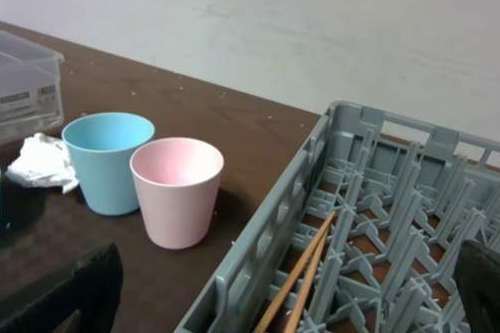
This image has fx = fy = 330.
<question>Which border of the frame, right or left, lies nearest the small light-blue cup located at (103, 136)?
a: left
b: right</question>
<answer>a</answer>
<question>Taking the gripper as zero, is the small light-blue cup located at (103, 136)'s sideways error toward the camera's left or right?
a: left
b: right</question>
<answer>a</answer>
